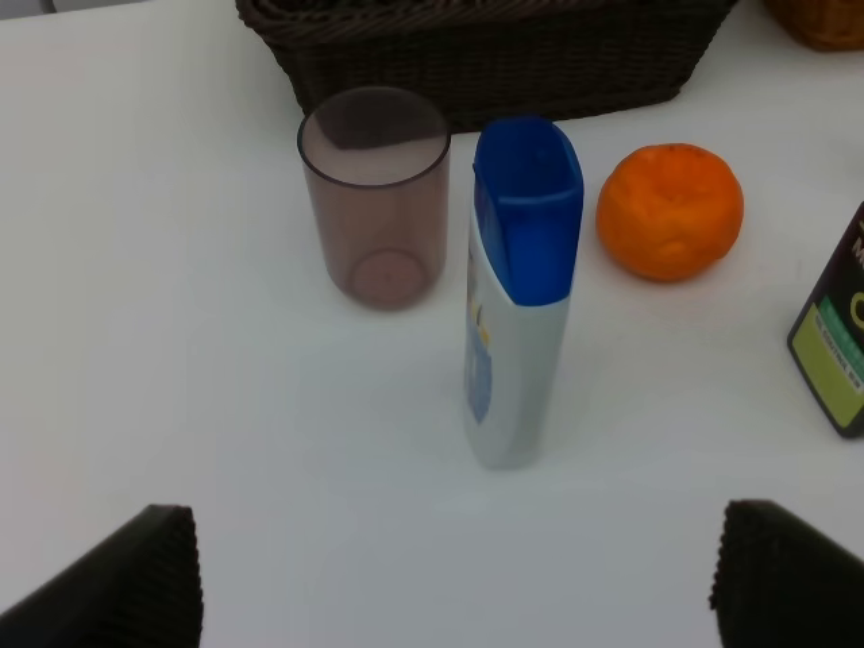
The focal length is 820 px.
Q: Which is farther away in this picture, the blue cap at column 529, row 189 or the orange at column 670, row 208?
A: orange
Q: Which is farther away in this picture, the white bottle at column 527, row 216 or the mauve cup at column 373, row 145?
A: mauve cup
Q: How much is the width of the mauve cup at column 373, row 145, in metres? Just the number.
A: 0.064
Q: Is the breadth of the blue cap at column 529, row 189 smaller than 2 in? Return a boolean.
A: True
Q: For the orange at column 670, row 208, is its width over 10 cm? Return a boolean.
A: False
